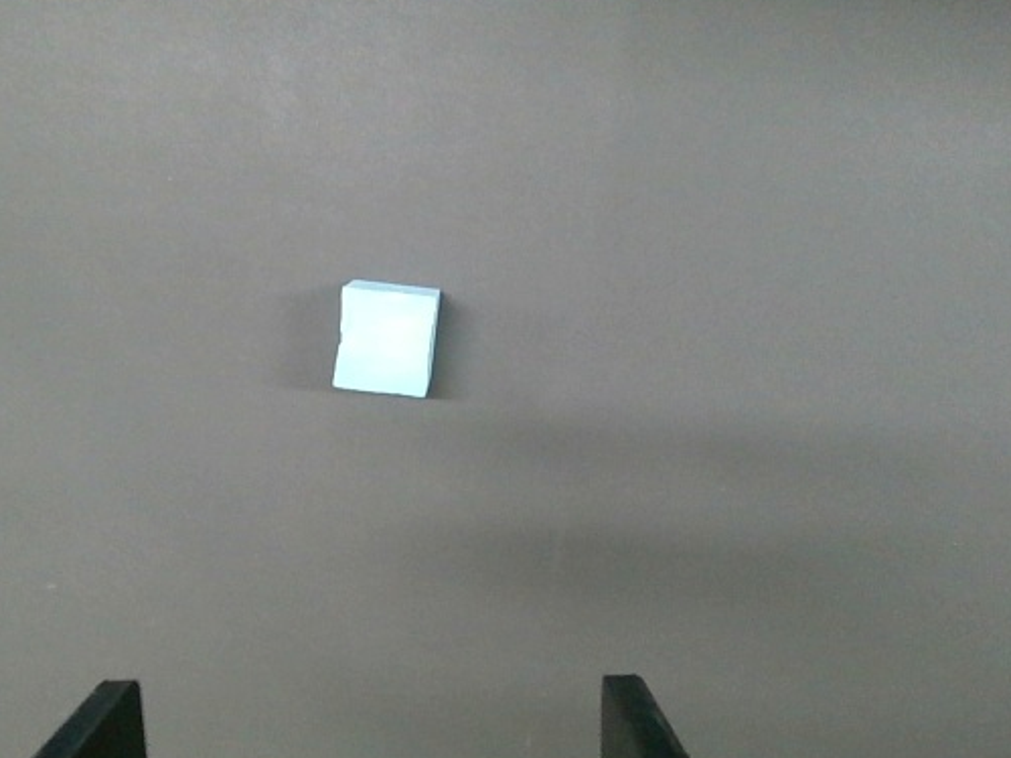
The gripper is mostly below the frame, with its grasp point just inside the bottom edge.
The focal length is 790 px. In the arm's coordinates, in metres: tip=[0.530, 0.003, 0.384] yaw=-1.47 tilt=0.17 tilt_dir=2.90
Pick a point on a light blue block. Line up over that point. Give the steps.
Light blue block: pixel (390, 321)
Going straight down, the gripper lands at: (441, 385)
Offset right in the image ≈ -0.028 m
Offset up in the image ≈ 0.051 m
Image right, in the arm's axes = (cos(yaw), sin(yaw)) = (cos(-1.47), sin(-1.47)) = (0.101, -0.995)
Image up, in the arm's axes = (-sin(yaw), cos(yaw)) = (0.995, 0.101)
Move = offset right × image right + offset up × image up = -0.028 × (0.101, -0.995) + 0.051 × (0.995, 0.101) = (0.048, 0.033) m
Goal = tip + move = (0.530, 0.003) + (0.048, 0.033) = (0.578, 0.036) m
Distance to move = √(0.048² + 0.033²) = 0.058 m
Already lined up (within 0.02 m)? 0.058 ≥ 0.02, so no
